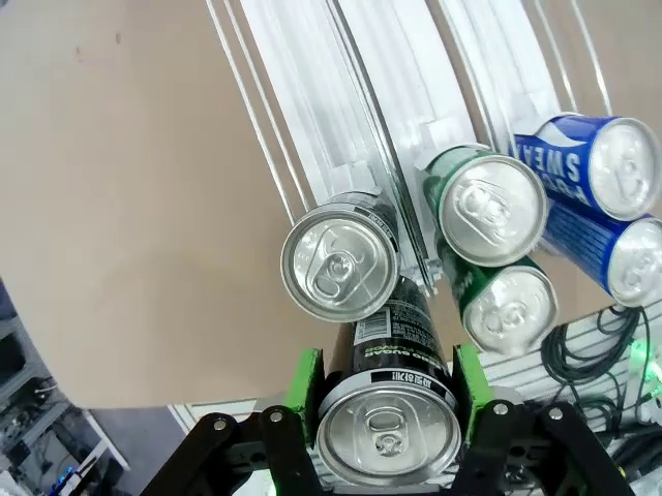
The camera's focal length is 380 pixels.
Q: What's the distance from my viewpoint to the beverage can @ x=386, y=429, in cm?
A: ~10.8 centimeters
Q: From this vantage point, how far off is the spot at x=114, y=337, in cm?
A: ~40.1 centimeters
Q: Tell which is farther away: the spot at x=281, y=62 or the spot at x=137, y=151.
A: The spot at x=137, y=151
Q: Camera-to-spot at x=500, y=219 range, in cm?
A: ~15.7 centimeters
Q: Please verify whether the lens is less than 6.7 centimeters from the spot at x=427, y=319.
A: No
